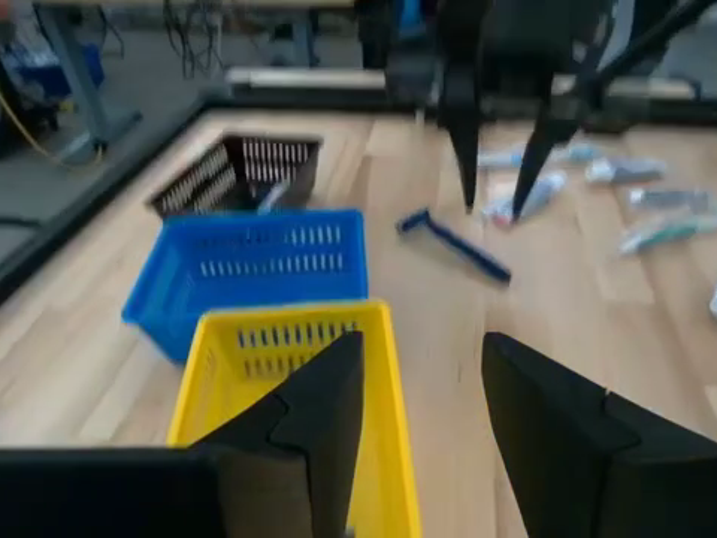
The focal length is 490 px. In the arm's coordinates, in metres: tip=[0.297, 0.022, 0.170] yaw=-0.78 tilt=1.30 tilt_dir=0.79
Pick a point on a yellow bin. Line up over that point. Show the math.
Yellow bin: at (223, 386)
Going straight down, the gripper lands: below the picture
Gap right in the picture ≈ -0.110 m
Gap up in the picture ≈ 0.122 m
Picture right, in the arm's axes = (cos(yaw), sin(yaw)) = (cos(-0.78), sin(-0.78)) = (0.711, -0.703)
Picture up, in the arm's axes = (-sin(yaw), cos(yaw)) = (0.703, 0.711)
Move = gap right * picture right + gap up * picture up = -0.110 * (0.711, -0.703) + 0.122 * (0.703, 0.711) = (0.008, 0.164) m
Target = tip + move = (0.297, 0.022) + (0.008, 0.164) = (0.305, 0.186) m
Length of the move = sqrt(0.008^2 + 0.164^2) = 0.164 m
Lined up before moving (within 0.02 m)? 0.164 >= 0.02, so no
